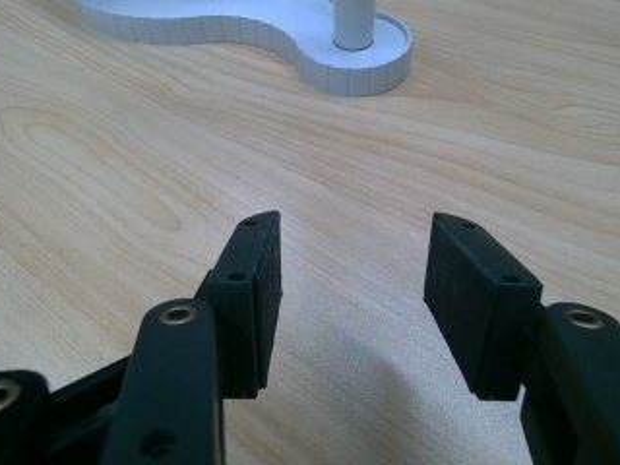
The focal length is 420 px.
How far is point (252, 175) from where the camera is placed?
6.86 inches

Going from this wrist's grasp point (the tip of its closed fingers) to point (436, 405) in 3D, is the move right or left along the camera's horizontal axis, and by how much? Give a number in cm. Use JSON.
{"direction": "right", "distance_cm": 2.4}

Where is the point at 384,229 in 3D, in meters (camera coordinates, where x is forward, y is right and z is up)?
(0.155, 0.028, 0.001)

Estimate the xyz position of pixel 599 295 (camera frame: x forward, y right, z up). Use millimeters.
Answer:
(136, 96, -21)

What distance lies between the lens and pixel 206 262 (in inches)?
5.86

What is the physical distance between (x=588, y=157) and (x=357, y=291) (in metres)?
0.12

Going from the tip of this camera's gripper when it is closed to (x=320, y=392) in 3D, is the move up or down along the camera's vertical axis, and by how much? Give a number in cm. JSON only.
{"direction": "down", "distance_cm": 3.9}

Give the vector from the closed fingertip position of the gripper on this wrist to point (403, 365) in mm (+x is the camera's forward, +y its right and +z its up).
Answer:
(12, 16, -33)

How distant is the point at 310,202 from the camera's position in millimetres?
164

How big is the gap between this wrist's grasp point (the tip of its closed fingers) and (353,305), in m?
0.03

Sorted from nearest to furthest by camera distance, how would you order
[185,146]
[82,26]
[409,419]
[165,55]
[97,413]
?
[97,413], [409,419], [185,146], [165,55], [82,26]

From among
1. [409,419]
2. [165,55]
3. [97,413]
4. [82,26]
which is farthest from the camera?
[82,26]

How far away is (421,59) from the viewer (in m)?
0.22

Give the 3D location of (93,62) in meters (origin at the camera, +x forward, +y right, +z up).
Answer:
(0.230, -0.117, 0.092)

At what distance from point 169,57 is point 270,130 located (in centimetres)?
8.7

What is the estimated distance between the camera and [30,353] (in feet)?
0.43

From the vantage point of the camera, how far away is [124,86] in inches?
8.49

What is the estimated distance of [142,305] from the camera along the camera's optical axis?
140 millimetres

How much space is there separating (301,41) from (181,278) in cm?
13.4

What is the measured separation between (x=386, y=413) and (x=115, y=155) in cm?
15.1

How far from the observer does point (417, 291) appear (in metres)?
0.14

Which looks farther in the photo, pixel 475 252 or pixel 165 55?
pixel 165 55

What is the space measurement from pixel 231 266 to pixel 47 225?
120 millimetres

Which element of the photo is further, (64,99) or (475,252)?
(64,99)

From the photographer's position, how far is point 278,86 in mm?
212

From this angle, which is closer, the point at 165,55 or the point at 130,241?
the point at 130,241
